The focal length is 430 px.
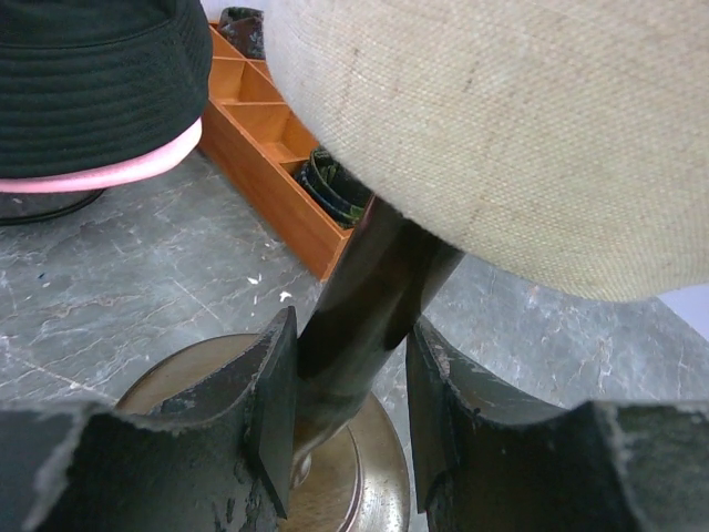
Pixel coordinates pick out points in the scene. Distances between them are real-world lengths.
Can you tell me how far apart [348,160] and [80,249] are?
0.868ft

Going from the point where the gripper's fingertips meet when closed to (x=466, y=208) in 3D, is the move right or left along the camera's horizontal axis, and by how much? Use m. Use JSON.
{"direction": "right", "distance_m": 0.020}

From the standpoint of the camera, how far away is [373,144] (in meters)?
0.072

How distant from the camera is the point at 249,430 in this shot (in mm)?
71

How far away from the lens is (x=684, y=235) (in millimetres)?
62

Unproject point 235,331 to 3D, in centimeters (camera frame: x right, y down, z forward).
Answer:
(-8.1, 4.3, 27.7)

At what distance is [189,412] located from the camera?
71 millimetres

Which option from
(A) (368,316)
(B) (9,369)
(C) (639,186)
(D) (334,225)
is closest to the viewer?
(C) (639,186)

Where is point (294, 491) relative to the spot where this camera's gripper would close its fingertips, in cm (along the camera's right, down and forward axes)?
(-2.8, 8.4, 4.6)

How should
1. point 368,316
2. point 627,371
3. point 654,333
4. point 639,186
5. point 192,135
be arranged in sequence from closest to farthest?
1. point 639,186
2. point 368,316
3. point 192,135
4. point 627,371
5. point 654,333

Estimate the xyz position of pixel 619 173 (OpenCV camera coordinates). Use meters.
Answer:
(0.036, -0.013, 0.060)

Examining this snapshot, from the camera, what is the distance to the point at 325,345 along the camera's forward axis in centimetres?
12.6

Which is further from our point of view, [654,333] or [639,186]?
[654,333]

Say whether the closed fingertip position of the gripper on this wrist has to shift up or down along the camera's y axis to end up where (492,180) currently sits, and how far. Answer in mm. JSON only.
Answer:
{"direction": "up", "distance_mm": 32}

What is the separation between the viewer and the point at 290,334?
0.123 m

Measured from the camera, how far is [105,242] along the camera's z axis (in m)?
0.284

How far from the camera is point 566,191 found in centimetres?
6.4

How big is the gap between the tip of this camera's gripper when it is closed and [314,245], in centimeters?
18.7

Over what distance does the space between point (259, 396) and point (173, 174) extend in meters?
0.323

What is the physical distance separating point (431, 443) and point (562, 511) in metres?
0.053

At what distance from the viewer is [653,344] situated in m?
0.485

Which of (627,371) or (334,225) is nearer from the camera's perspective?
(334,225)

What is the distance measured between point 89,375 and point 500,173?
23.7 cm

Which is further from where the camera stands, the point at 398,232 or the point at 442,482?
the point at 398,232

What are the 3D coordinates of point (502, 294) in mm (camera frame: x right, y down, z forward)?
(141, 29, 431)

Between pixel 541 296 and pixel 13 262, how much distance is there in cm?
44.6

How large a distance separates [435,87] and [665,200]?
0.036 m
